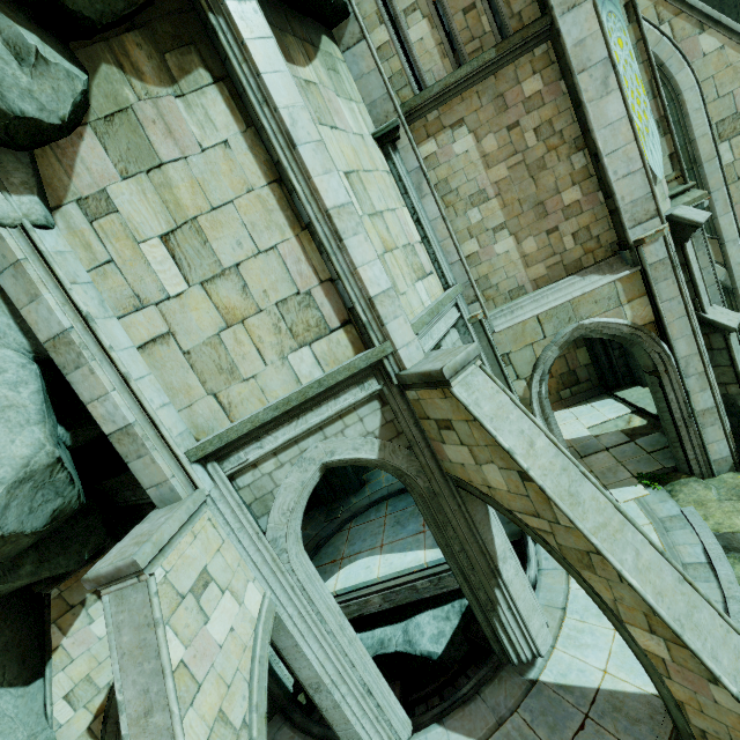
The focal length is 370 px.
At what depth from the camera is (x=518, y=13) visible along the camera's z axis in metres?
7.82

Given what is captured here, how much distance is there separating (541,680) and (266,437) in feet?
23.1

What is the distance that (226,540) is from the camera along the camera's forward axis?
18.2 ft

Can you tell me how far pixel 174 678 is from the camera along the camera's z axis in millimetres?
4055

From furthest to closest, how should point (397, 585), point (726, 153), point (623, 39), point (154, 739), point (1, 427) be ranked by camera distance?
point (726, 153), point (397, 585), point (623, 39), point (1, 427), point (154, 739)

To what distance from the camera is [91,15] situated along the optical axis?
4.67 meters

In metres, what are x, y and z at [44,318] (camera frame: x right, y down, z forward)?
(-4.18, -0.66, 4.75)

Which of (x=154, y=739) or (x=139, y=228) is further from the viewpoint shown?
(x=139, y=228)

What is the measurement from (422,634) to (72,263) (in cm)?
1272

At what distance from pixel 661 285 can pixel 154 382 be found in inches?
409

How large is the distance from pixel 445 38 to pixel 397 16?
116 centimetres

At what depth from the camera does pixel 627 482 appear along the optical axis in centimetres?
1035

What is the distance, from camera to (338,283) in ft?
19.4

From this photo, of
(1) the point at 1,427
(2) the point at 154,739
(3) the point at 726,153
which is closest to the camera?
(2) the point at 154,739

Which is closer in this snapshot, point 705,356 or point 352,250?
point 352,250

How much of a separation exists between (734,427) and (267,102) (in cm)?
1264

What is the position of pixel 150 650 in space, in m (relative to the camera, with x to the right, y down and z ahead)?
(-2.45, 3.14, 4.14)

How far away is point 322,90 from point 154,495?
746cm

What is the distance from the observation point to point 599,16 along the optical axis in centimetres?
724

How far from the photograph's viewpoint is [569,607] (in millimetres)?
8055

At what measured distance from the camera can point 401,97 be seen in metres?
8.50

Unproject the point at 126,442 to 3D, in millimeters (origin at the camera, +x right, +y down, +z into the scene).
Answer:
(-3376, 1003, 5133)

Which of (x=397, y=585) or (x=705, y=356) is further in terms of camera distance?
(x=397, y=585)
